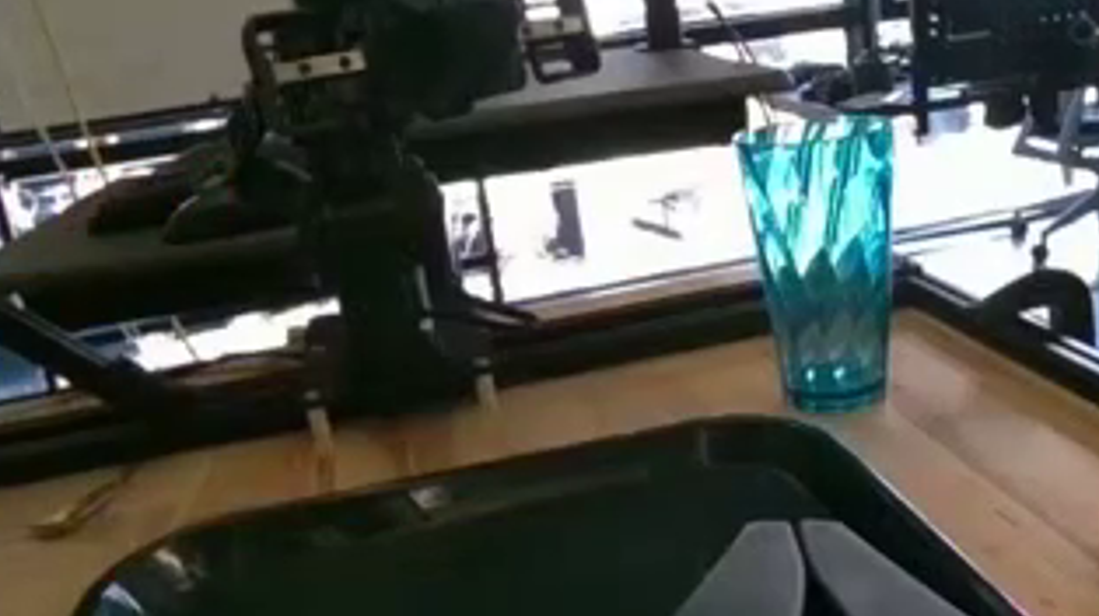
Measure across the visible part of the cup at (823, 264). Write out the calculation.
True span ≈ 7.4 cm
Endpoints: (761, 264), (890, 264)
Span in pixels = 890 - 761 = 129 px
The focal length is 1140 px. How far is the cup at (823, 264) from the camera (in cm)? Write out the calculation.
Depth = focal length * true span / span in pixels = 1140 * 7.4 / 129 = 65.4 cm
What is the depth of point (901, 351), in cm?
74.2
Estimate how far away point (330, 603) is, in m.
0.50
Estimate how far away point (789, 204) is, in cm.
63.3
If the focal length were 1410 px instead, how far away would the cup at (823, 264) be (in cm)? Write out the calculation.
Depth = focal length * true span / span in pixels = 1410 * 7.4 / 129 = 80.9 cm
